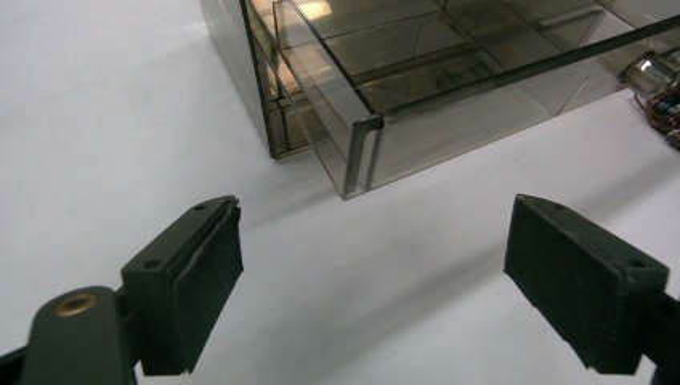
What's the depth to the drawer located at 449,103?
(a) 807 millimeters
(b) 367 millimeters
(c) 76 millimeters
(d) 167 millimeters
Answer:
c
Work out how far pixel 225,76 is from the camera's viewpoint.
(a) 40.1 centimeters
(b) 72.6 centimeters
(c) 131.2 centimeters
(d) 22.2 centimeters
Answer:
d
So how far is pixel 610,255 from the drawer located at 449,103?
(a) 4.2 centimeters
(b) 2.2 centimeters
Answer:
a
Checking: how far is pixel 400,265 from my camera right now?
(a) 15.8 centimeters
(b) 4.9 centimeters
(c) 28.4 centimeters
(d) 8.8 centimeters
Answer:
a
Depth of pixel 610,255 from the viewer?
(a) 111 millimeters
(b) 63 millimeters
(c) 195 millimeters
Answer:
b
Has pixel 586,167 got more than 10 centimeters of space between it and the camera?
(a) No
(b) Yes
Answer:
b
